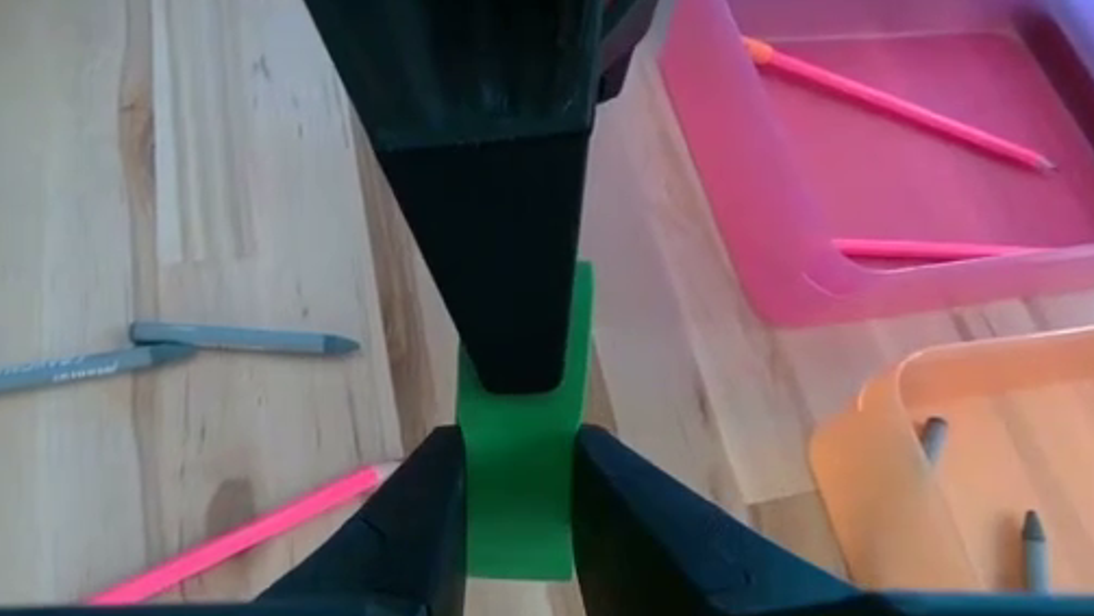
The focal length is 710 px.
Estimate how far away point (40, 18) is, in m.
0.332
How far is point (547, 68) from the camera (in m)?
0.070
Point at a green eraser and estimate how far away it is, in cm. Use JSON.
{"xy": [523, 521], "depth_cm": 10.2}
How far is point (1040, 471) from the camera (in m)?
0.307
